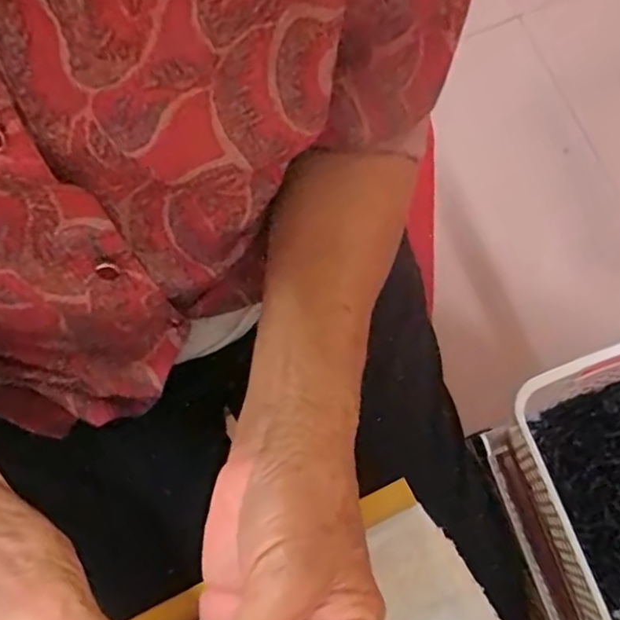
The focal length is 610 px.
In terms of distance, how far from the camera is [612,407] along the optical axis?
0.59 metres

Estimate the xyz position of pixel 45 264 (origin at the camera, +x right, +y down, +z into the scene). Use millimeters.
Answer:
(-119, -18, 298)

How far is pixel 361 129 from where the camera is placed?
1.096ft

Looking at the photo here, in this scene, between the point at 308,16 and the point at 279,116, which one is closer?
the point at 308,16

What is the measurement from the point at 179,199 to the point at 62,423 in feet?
0.56

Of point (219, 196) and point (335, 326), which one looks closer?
point (335, 326)

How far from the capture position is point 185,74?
0.25 metres

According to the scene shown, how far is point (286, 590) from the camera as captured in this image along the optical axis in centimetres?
20.7

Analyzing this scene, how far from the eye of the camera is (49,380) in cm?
39.5

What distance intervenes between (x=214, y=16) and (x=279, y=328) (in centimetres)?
13.2

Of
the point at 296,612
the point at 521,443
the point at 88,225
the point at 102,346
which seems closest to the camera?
the point at 296,612

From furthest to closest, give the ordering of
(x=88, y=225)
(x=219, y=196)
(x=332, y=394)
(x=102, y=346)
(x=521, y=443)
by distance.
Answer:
(x=521, y=443), (x=102, y=346), (x=219, y=196), (x=88, y=225), (x=332, y=394)

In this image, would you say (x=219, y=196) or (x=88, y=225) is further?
(x=219, y=196)

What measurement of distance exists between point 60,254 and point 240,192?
9.2 centimetres

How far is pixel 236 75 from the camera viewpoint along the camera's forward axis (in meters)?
0.27

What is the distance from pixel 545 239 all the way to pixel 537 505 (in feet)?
1.55

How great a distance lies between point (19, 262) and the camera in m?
0.29

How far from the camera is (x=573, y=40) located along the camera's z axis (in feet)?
7.18

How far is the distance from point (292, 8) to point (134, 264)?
138 millimetres

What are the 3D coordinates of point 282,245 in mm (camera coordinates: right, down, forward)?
(-13, -31, 338)

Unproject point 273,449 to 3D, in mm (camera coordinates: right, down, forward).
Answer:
(-15, 58, 249)

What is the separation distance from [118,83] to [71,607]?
0.616 feet

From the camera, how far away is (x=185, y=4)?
0.759ft
